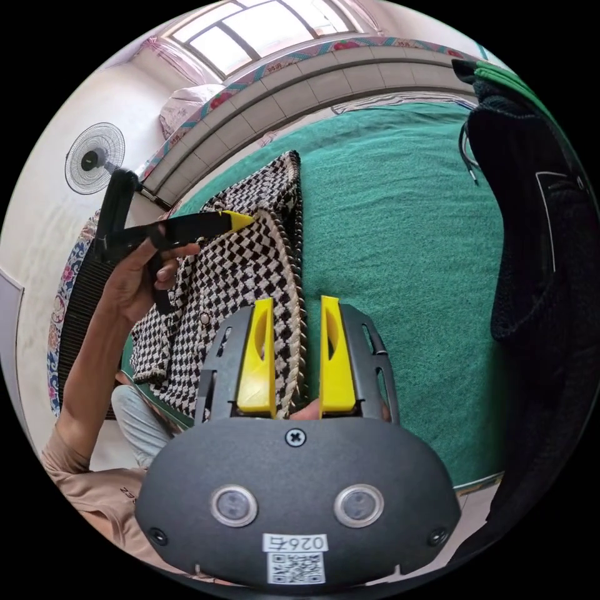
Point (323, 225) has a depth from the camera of 24.4 cm.
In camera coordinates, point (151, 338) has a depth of 36.6 cm.
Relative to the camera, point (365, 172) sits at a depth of 25.1 cm.
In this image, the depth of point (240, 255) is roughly 27.9 cm.
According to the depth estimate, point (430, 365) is 14.2 cm from the camera.
